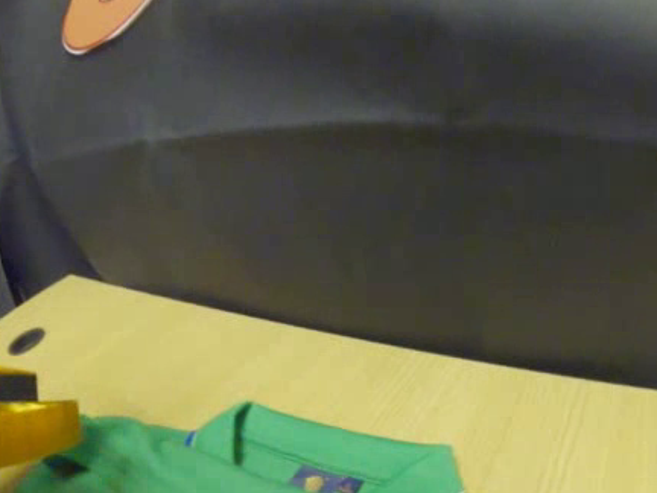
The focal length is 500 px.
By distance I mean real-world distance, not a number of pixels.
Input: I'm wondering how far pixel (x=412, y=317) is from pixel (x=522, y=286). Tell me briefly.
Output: I'd say 9.4 cm.
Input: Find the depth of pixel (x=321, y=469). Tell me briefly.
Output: The camera is 25.6 cm from pixel (x=321, y=469).
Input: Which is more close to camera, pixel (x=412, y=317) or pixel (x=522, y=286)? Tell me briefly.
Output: That's pixel (x=522, y=286).
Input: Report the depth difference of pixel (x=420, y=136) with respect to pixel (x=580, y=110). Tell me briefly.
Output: 6.4 cm farther.
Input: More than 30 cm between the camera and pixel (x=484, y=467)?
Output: no
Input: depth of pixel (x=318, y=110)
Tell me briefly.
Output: Estimated at 34.0 cm.
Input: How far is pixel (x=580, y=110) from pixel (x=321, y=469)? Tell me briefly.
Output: Roughly 27.3 cm.
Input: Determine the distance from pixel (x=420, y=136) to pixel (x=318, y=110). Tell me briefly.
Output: I get 8.2 cm.
